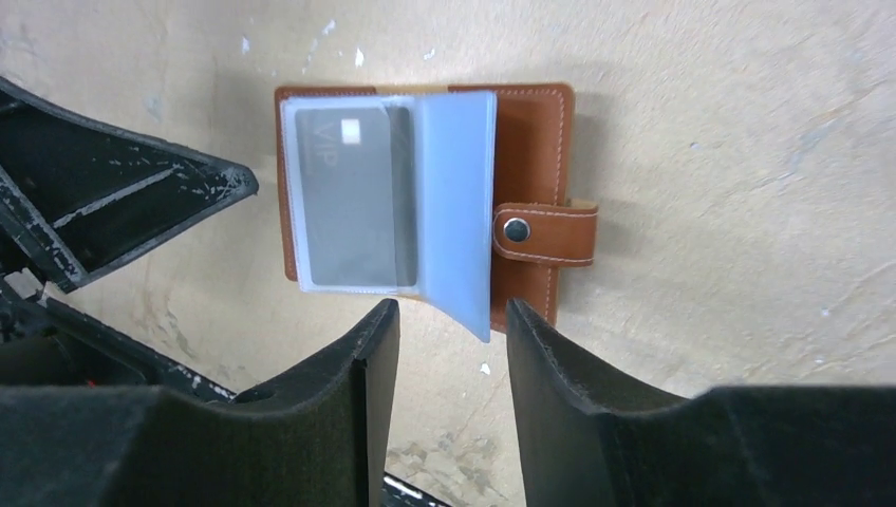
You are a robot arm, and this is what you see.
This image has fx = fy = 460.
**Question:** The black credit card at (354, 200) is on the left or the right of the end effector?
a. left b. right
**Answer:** a.

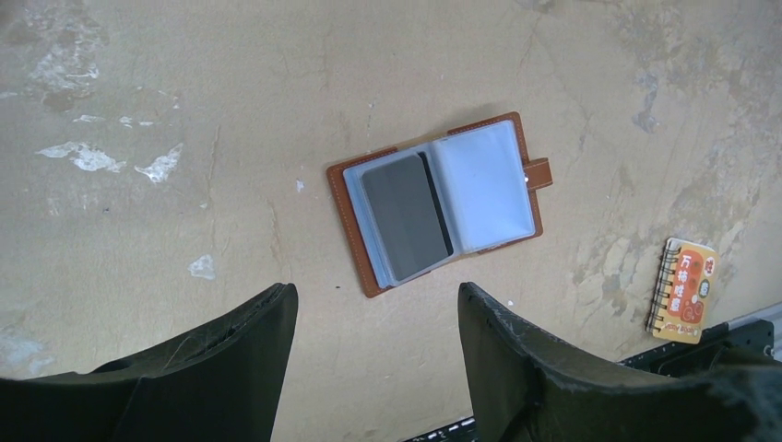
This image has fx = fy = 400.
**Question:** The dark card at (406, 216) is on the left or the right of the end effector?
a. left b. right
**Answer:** b.

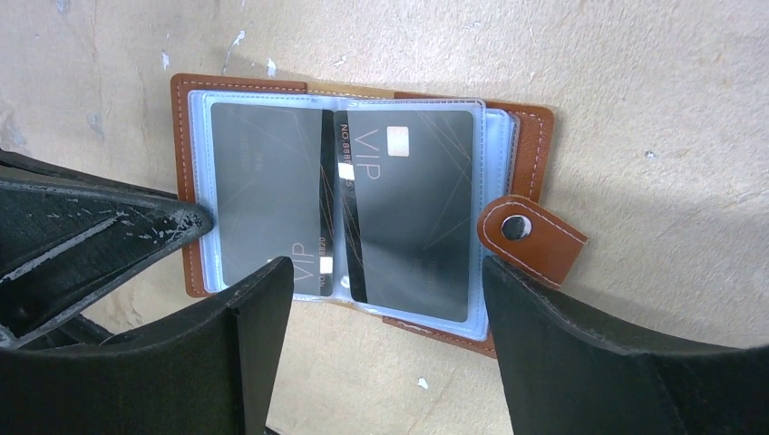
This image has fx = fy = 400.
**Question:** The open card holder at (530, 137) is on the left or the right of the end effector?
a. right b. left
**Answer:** a.

